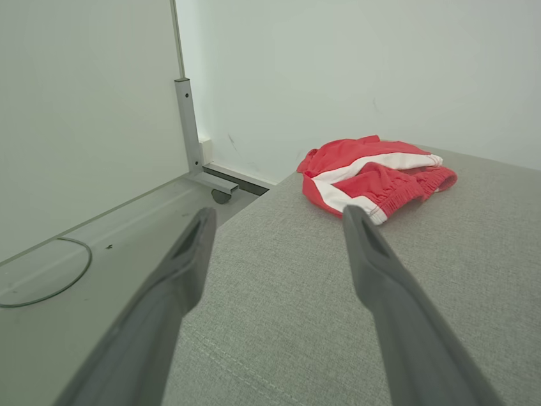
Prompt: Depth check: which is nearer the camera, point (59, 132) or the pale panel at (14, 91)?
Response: pale panel at (14, 91)

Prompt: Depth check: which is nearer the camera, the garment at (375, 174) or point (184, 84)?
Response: garment at (375, 174)

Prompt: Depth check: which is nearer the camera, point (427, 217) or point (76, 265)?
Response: point (427, 217)

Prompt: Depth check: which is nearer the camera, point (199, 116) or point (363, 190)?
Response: point (363, 190)

